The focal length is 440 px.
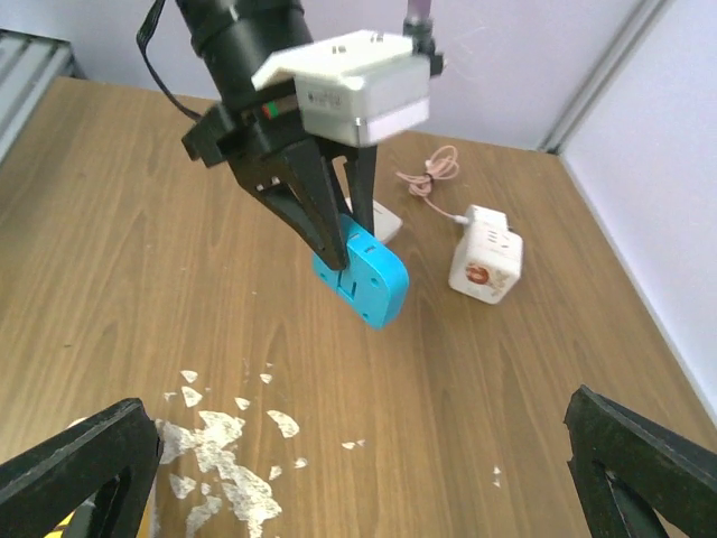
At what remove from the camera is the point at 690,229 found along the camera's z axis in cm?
49.8

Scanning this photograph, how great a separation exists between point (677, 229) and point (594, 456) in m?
0.550

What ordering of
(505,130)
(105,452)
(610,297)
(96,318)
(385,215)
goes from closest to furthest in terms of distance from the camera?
(105,452) → (96,318) → (385,215) → (610,297) → (505,130)

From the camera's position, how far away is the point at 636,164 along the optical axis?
0.576 metres

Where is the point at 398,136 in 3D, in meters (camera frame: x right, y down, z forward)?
(0.053, -0.188, 0.614)

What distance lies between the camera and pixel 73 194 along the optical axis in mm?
416

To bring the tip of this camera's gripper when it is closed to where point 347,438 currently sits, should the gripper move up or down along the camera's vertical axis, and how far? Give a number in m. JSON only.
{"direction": "down", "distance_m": 0.097}

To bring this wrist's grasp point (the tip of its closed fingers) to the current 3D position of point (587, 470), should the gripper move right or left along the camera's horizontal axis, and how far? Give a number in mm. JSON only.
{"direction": "right", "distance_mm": 45}

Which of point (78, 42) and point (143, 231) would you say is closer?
point (143, 231)

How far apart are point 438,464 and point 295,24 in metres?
0.317

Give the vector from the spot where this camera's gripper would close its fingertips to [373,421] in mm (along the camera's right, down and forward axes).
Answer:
(10, 89, 257)

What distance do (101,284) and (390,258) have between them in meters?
0.266

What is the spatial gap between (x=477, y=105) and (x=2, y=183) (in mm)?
603

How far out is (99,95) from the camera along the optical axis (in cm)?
51.2

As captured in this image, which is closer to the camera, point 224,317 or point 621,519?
point 621,519

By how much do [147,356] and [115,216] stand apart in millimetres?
153

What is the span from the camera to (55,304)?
0.346m

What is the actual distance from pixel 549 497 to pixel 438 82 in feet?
1.774

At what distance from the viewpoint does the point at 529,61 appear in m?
0.620

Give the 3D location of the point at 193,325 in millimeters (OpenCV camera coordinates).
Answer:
(-139, 46, 365)

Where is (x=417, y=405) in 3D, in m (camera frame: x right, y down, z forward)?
(0.048, 0.114, 0.371)

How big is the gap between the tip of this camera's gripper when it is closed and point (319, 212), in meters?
0.145

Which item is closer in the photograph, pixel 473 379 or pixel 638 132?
pixel 473 379

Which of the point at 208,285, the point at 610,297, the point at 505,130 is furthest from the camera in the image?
the point at 505,130

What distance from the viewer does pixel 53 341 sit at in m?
0.329

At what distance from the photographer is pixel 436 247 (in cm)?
49.5

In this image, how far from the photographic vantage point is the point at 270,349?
36.9cm
